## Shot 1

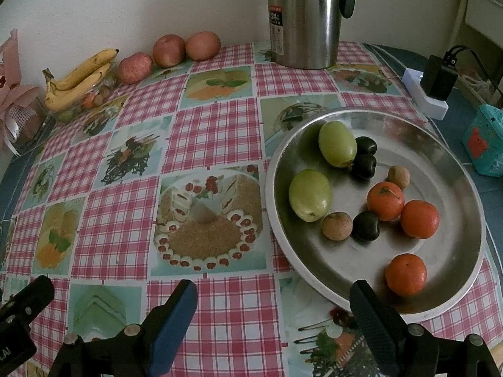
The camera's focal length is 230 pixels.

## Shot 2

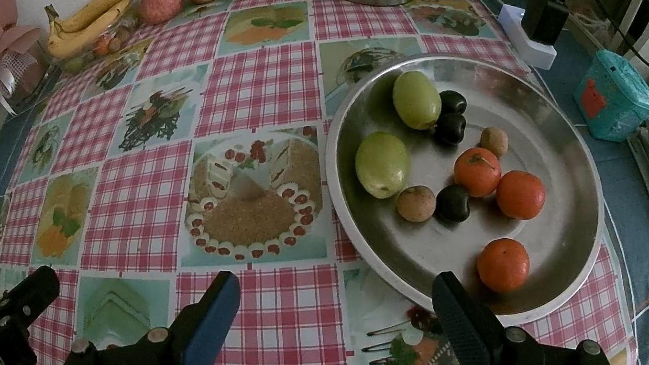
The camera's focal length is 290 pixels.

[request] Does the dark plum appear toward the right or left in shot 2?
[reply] right
